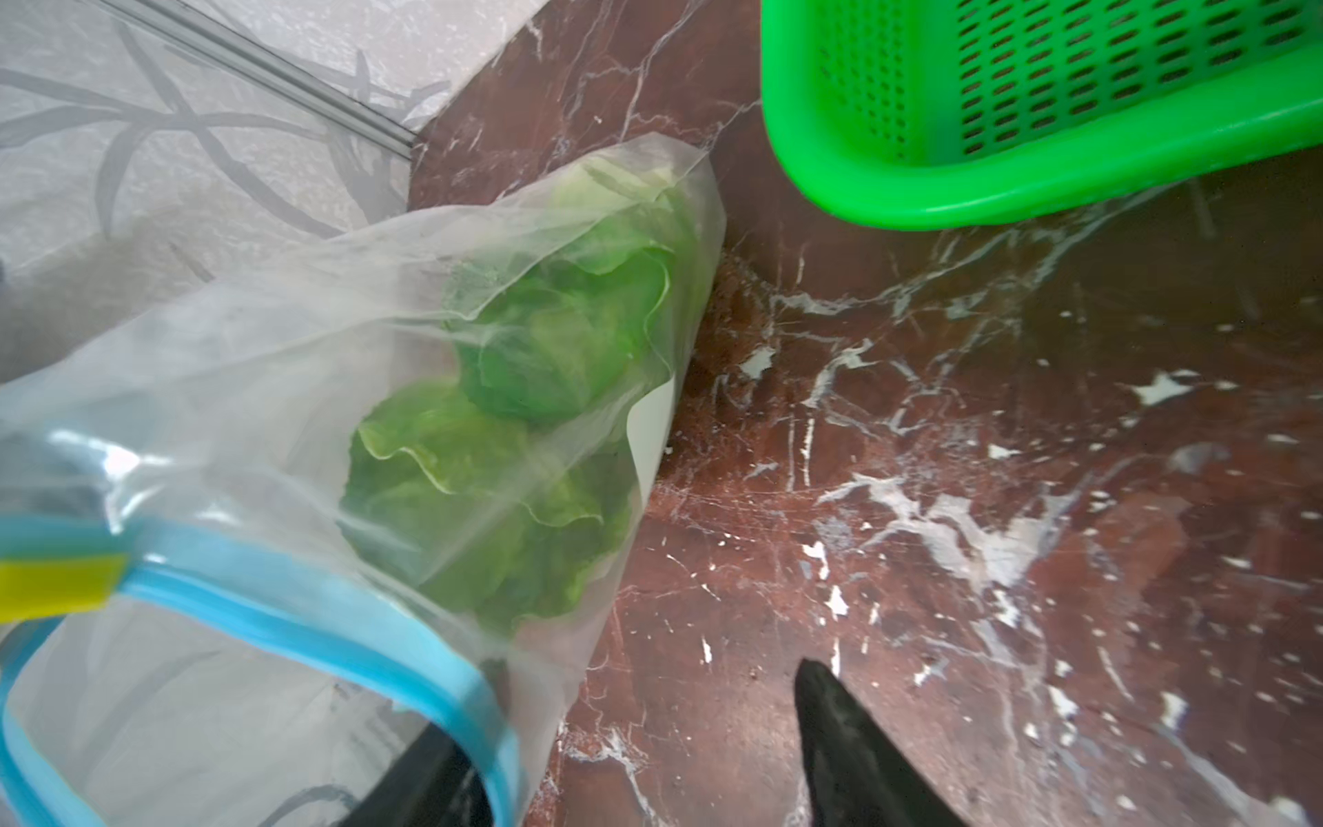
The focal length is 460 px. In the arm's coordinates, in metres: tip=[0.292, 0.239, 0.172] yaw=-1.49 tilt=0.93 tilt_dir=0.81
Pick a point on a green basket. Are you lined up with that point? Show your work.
Green basket: at (948, 113)
Where the gripper would land if it went straight down: (884, 587)
Offset right in the picture ≈ 0.046 m
Offset up in the picture ≈ 0.197 m
Picture right, in the arm's axes = (cos(yaw), sin(yaw)) = (cos(-1.49), sin(-1.49)) = (0.081, -0.997)
Picture up, in the arm's axes = (-sin(yaw), cos(yaw)) = (0.997, 0.081)
Move = offset right × picture right + offset up × picture up = 0.046 × (0.081, -0.997) + 0.197 × (0.997, 0.081) = (0.200, -0.030) m
New position = tip + move = (0.292, 0.239) + (0.200, -0.030) = (0.492, 0.209) m
Length of the move = √(0.200² + (-0.030)²) = 0.202 m
Lined up (within 0.02 m)? 0.202 ≥ 0.02, so no
